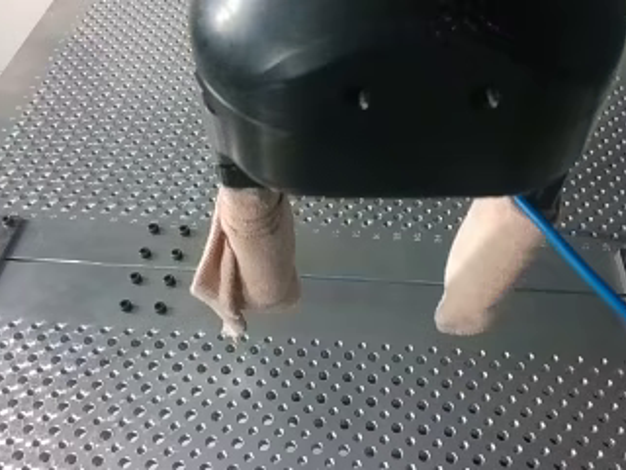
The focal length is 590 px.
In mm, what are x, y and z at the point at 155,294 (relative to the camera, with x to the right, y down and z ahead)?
(-140, 54, 538)

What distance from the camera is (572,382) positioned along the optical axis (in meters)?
0.47

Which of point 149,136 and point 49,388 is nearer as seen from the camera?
point 49,388

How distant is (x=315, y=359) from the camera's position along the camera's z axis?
1.610ft

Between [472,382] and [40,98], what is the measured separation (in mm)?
589

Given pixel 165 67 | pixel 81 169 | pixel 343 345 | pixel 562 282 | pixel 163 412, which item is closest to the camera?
pixel 163 412

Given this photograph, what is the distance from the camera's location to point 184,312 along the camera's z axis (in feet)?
1.72

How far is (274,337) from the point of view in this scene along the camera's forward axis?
0.51m

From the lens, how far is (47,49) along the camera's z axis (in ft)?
2.61

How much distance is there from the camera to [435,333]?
0.50 meters

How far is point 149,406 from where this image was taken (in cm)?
46.9

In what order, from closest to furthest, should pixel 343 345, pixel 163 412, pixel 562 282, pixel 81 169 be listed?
pixel 163 412, pixel 343 345, pixel 562 282, pixel 81 169

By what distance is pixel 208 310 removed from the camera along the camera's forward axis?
52.5 centimetres

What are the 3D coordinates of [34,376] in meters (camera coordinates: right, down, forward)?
(-0.224, 0.115, 0.489)

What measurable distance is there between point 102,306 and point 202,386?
0.12 m

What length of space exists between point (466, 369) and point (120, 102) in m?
0.50

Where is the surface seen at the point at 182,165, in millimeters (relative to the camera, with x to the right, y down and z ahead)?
(-139, -74, 648)

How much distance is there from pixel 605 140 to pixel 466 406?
37.4 cm

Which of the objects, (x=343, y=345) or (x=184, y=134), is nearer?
(x=343, y=345)

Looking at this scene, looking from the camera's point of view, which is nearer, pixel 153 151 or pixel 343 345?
pixel 343 345

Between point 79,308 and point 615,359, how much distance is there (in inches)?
18.11

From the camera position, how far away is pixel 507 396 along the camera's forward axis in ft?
1.52

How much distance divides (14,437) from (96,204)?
0.792 feet
